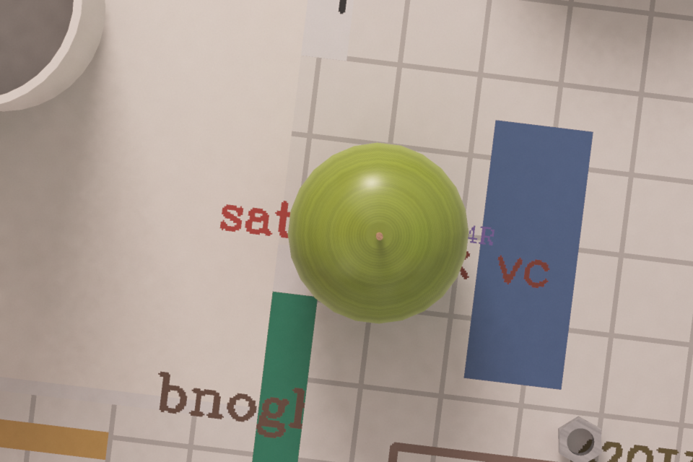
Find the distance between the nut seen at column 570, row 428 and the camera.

107.6 centimetres

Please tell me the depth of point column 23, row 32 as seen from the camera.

107.6 centimetres

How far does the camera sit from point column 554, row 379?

108.4 centimetres

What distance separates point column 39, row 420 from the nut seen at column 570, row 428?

20.6 centimetres

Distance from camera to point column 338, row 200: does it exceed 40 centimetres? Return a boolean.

True

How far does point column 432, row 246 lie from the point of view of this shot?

102.5 centimetres

